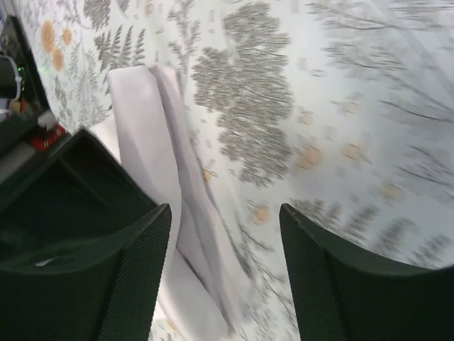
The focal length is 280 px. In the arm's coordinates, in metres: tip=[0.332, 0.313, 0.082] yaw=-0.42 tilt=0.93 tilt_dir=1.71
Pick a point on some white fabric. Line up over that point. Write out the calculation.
White fabric: pixel (196, 293)
Where the gripper would land: (278, 190)
Offset right in the picture ≈ -0.072 m
Offset up in the picture ≈ -0.100 m
Picture right, in the arm's axes = (cos(yaw), sin(yaw)) = (cos(-0.42), sin(-0.42)) = (0.913, -0.408)
Picture up, in the arm's axes = (-sin(yaw), cos(yaw)) = (0.408, 0.913)
Move = offset right · picture right + offset up · picture up = -0.072 · (0.913, -0.408) + (-0.100) · (0.408, 0.913) = (-0.107, -0.062) m
New position = tip + move = (0.332, 0.313) + (-0.107, -0.062) = (0.225, 0.251) m
Length of the move = √((-0.107)² + (-0.062)²) = 0.124 m
Lined up before moving (within 0.02 m)? 0.124 ≥ 0.02, so no
